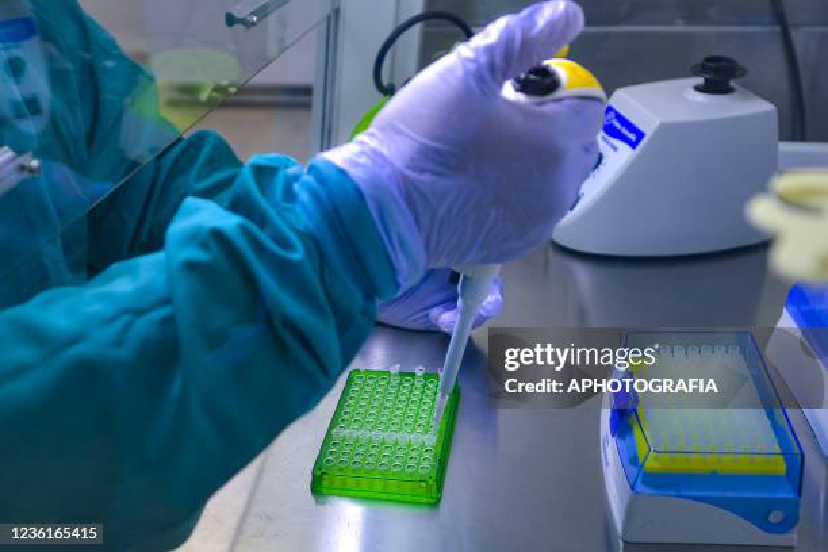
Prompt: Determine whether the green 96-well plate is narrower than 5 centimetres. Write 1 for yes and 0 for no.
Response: 0

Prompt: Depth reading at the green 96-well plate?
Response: 90.1 centimetres

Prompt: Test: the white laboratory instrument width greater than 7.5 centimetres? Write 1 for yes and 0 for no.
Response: 1

